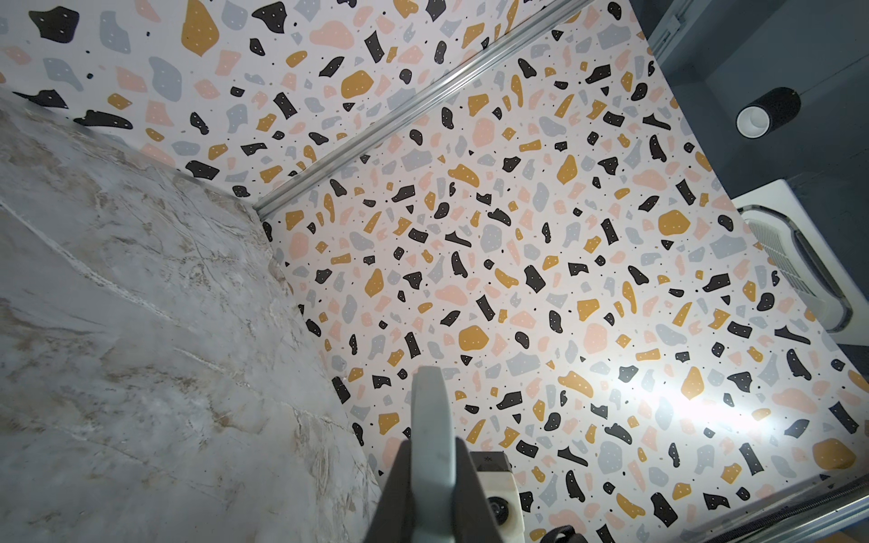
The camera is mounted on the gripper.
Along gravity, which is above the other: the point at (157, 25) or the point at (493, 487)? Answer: the point at (493, 487)
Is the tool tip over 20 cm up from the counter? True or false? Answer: true
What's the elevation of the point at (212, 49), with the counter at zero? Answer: about 17.5 cm
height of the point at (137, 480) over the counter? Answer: about 0.0 cm
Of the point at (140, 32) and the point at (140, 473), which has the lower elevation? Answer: the point at (140, 473)
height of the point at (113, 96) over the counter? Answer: about 4.1 cm
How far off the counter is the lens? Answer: about 32.2 cm
